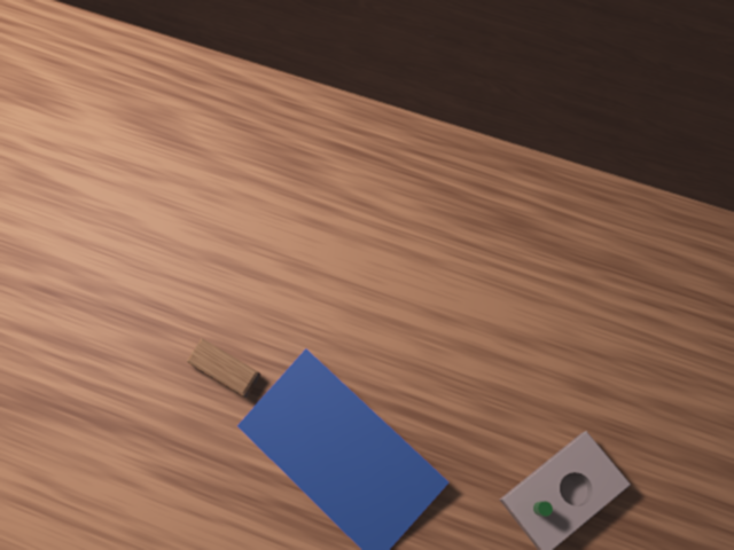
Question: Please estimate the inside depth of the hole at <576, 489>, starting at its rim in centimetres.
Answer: 1.2 cm

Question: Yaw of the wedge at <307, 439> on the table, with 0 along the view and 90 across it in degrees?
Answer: 42°

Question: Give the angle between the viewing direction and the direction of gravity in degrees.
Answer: 17°

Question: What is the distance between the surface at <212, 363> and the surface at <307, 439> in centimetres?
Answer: 7.2 cm

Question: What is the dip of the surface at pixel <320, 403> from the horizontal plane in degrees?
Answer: 12°

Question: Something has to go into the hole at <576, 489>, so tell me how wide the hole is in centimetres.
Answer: 1.9 cm

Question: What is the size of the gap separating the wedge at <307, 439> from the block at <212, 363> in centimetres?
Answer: 0.7 cm

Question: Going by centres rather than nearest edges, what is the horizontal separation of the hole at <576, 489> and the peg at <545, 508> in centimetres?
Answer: 2.3 cm

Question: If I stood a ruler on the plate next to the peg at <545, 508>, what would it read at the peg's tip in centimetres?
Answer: 1.5 cm

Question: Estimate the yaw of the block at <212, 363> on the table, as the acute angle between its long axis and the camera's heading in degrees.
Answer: 55°

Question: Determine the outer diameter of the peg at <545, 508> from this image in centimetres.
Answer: 0.8 cm

